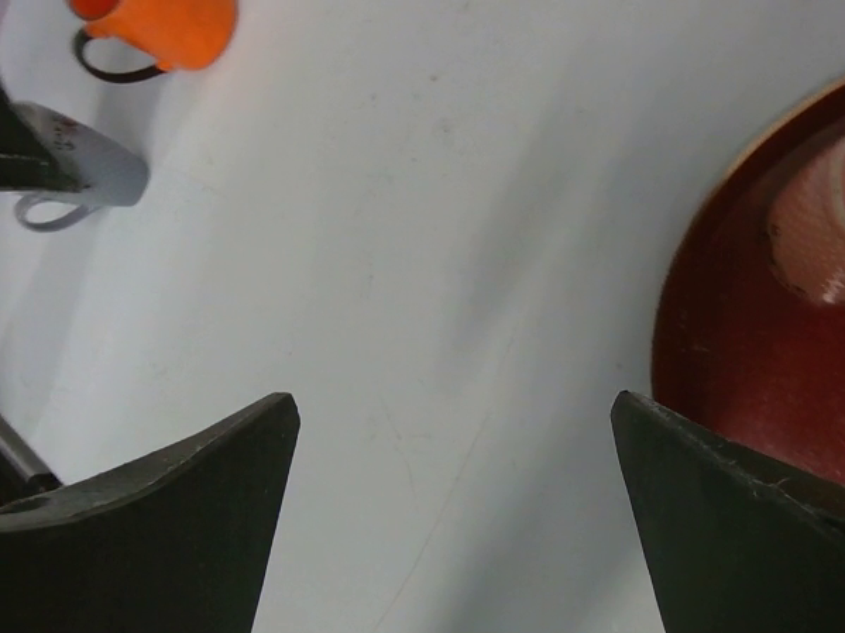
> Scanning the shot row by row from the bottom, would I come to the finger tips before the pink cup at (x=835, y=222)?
yes
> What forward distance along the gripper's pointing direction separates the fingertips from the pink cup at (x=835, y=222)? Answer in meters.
about 0.08 m
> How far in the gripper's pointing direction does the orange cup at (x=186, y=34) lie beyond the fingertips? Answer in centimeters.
about 36 cm
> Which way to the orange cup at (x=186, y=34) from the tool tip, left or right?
left
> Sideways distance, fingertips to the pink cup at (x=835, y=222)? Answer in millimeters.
137 mm to the right
